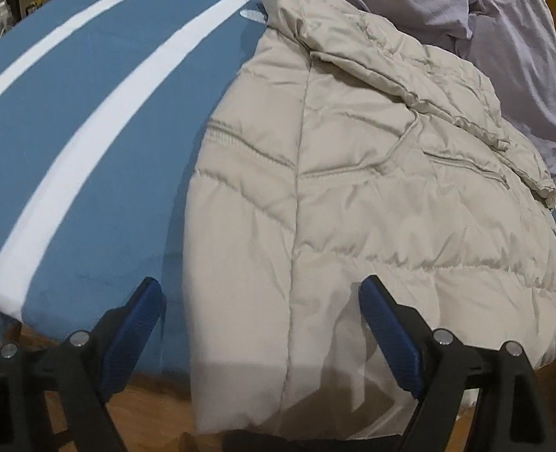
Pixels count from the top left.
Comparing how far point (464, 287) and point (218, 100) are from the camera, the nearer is point (464, 287).
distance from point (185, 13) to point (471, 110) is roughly 341 millimetres
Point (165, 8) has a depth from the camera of 217 millimetres.
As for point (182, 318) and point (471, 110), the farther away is point (471, 110).
